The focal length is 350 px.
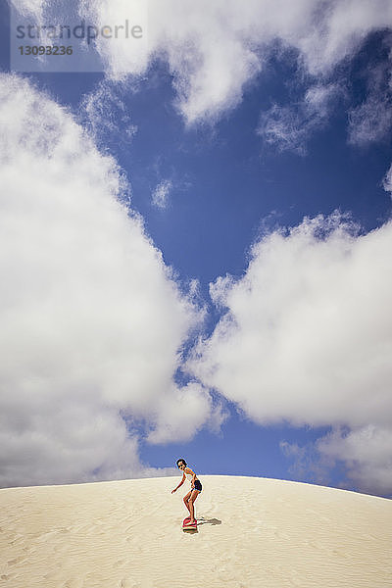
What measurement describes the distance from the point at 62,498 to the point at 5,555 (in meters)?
8.96

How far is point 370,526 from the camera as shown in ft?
51.6

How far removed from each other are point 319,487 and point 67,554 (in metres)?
20.7

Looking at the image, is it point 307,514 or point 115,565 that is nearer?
point 115,565

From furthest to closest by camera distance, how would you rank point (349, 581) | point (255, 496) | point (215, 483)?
point (215, 483), point (255, 496), point (349, 581)

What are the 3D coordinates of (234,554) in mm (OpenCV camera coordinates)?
(1246, 8373, 11281)

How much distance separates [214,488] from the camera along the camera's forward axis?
21922 millimetres

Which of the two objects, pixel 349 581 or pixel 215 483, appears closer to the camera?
pixel 349 581

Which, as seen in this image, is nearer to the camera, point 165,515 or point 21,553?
point 21,553

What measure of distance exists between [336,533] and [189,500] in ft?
20.2

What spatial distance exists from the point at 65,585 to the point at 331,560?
8.13 m

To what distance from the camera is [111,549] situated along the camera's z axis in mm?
12000

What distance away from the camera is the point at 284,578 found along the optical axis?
9.80m

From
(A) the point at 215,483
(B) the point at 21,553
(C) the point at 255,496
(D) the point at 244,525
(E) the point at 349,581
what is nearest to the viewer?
(E) the point at 349,581

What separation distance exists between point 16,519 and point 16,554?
420 centimetres

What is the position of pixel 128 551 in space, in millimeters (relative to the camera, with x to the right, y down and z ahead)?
(-2259, 8657, 11797)

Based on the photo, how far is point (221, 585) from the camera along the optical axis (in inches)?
364

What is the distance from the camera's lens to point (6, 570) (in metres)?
10.3

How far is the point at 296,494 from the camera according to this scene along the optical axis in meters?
21.2

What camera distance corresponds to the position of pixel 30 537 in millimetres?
13141

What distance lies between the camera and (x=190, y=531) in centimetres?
1331

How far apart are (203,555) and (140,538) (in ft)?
9.98

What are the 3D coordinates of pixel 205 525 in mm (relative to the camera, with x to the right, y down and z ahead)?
(376, 9354, 14148)
